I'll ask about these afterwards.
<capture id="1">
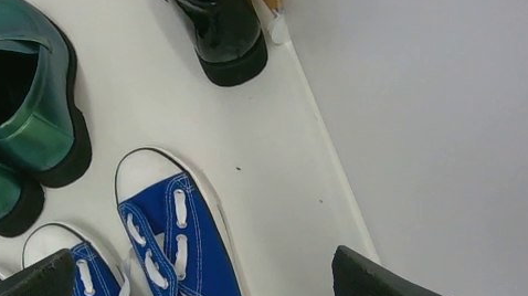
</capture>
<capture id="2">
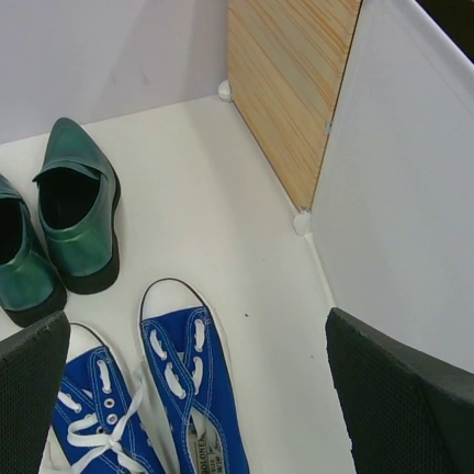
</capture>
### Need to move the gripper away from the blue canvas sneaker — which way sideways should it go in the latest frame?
Right.

